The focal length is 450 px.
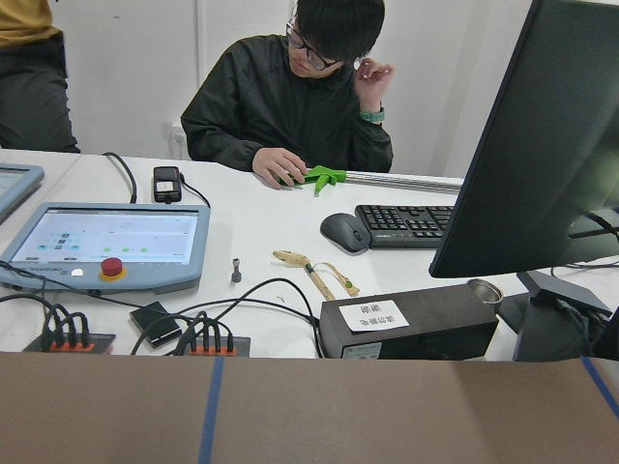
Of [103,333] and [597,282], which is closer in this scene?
[103,333]

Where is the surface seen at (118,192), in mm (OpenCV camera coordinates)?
(-391, -77, 909)

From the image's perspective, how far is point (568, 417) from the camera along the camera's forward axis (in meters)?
0.433

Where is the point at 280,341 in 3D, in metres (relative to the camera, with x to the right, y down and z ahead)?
(-0.041, 0.154, 0.618)

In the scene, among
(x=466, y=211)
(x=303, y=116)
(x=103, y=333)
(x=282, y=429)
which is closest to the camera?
(x=282, y=429)

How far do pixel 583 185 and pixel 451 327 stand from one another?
231 millimetres

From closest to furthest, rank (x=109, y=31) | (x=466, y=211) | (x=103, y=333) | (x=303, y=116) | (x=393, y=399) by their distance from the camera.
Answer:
(x=393, y=399)
(x=466, y=211)
(x=103, y=333)
(x=303, y=116)
(x=109, y=31)

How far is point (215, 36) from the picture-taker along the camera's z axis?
203.0 centimetres

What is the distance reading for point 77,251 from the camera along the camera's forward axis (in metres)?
0.693

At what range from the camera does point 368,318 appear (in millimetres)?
576

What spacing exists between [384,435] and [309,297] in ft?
1.049

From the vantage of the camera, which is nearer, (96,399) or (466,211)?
(96,399)

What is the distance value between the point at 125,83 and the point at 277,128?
4.222 ft

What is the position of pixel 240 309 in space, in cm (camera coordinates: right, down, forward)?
(-10.4, 11.8, 66.3)

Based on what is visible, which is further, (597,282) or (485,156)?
(597,282)

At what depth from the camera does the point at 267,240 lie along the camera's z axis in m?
0.821

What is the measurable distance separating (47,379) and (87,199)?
21.29 inches

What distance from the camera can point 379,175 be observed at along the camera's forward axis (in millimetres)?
1080

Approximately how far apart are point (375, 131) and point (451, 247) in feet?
2.272

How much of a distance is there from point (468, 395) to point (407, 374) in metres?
0.062

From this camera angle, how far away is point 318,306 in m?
0.685

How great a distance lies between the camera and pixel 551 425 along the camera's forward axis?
423mm

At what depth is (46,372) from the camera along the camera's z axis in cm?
41.8
